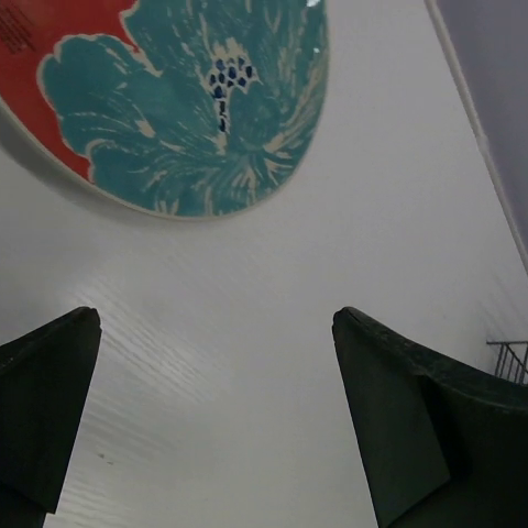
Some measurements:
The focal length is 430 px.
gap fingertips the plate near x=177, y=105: 12 centimeters
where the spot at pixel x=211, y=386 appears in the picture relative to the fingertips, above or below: below
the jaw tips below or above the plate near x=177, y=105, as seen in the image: below
